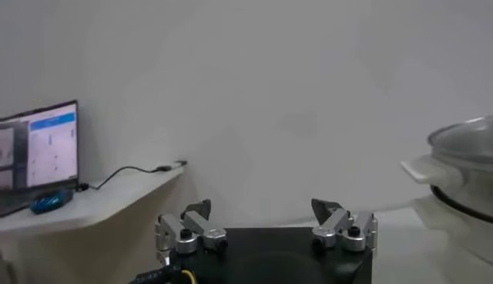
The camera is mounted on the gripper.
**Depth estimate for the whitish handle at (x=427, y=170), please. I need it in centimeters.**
31.0 centimeters.

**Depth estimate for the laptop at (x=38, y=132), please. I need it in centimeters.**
72.5 centimeters.

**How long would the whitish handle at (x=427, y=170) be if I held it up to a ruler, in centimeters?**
7.3 centimeters.

